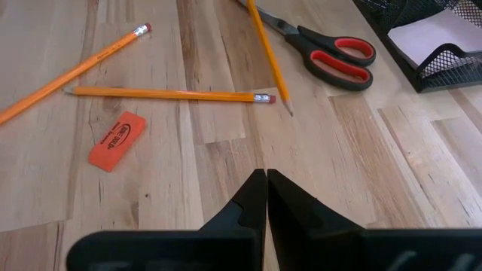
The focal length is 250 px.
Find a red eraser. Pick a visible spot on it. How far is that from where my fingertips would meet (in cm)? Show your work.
Where the fingertips would meet: pixel (269, 177), depth: about 10.9 cm
Red eraser: pixel (109, 150), depth: about 18.7 cm
Forward = object depth - fingertip depth = 18.7 - 10.9 = 7.8 cm
Right of the fingertips: about -11.5 cm
Down from the fingertips: about -0.8 cm
Distance = sqrt(forward^2 + right^2 + down^2) = sqrt(7.8^2 + (-11.5)^2 + (-0.8)^2) = 13.9 cm
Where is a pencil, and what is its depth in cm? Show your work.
Position in the image: (79, 90)
Edges: (62, 89), (275, 98)
Apparent span = sqrt((275 - 62)^2 + (98 - 89)^2) = 213 px
True span: about 18.9 cm
Depth = focal length * true span / apparent span = 250 * 18.9 / 213 = 22.2 cm
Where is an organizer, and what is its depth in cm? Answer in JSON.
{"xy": [449, 70], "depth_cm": 23.3}
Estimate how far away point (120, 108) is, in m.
0.210
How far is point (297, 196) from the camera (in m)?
0.077
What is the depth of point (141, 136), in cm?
19.9
